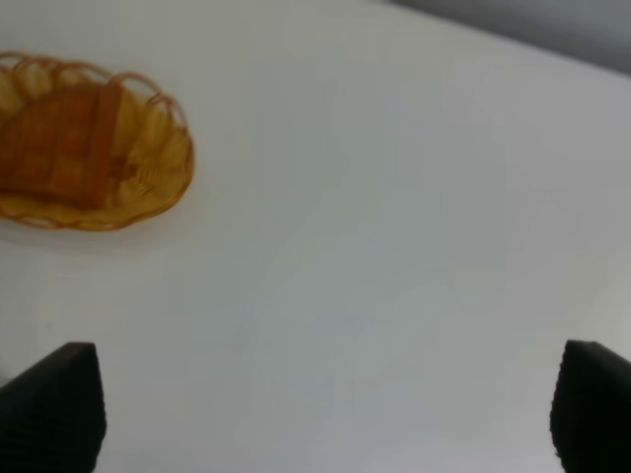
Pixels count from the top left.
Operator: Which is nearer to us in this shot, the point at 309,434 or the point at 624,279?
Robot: the point at 309,434
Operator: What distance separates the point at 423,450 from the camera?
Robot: 41.2 centimeters
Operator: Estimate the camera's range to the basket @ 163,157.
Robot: 39.4 centimeters
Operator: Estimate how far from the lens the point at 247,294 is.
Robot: 41.5 centimeters
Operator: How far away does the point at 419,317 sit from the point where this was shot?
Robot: 43.1 centimeters
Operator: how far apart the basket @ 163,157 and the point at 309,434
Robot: 20.9 centimeters
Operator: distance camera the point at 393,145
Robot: 45.6 centimeters
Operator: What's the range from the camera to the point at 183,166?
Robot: 39.9 centimeters
